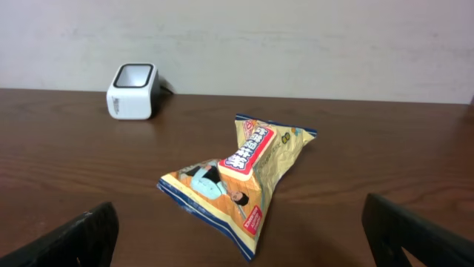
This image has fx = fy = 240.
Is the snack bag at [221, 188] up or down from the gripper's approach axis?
Down.
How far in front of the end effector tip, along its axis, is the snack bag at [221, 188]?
141 millimeters.
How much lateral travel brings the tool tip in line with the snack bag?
Left: 16 millimeters.
